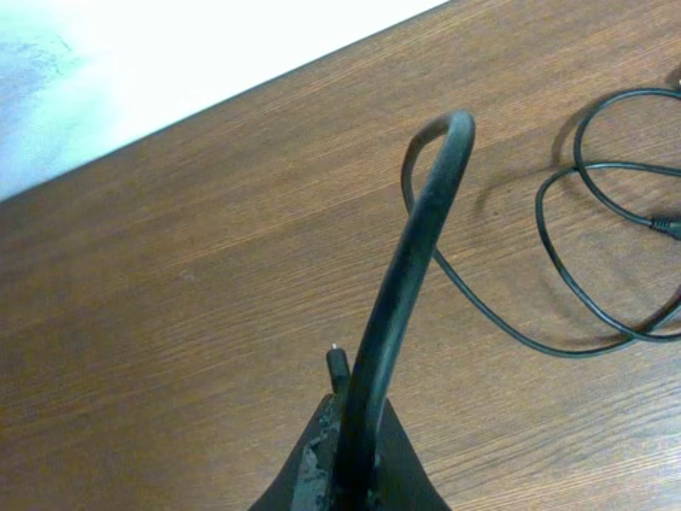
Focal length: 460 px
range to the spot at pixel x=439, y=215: 79 millimetres
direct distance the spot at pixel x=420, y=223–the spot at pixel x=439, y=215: 4 millimetres
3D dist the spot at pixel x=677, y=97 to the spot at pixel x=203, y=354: 484 millimetres
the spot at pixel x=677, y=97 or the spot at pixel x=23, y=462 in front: The spot at pixel x=677, y=97
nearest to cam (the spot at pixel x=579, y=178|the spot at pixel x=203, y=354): The spot at pixel x=579, y=178
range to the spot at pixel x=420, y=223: 78 millimetres
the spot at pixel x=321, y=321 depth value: 429 millimetres
